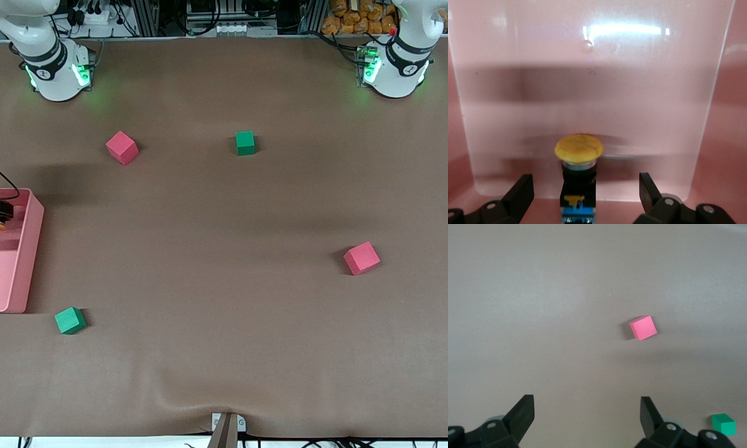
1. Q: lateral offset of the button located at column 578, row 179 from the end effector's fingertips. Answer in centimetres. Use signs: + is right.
-0.5
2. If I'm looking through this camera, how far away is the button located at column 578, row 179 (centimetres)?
14.0
